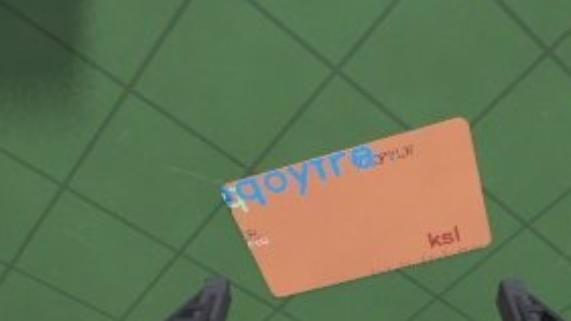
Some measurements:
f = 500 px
Question: In the wrist view, how should the gripper be shifted to sit in line with the surface at (47, 149)?
Answer: 4.1 inches to the left, 1.4 inches up.

Question: teleop check: sideways distance from claw to the surface at (537, 191)?
Answer: 2.4 inches to the right.

Question: Robot, is the card at (362, 210) under 2.2 inches from your finger tips? Write 1 for yes and 0 for no.
Answer: 1

Question: How far must you still advance to be level with the surface at (47, 149)?
Answer: 1.1 inches.

Question: Depth to the surface at (537, 191), please.
Answer: 6.9 inches.

Question: Compute the up-down displacement of the surface at (537, 191) from the gripper's pointing axis in the gripper frame.
Answer: 0.6 inches up.

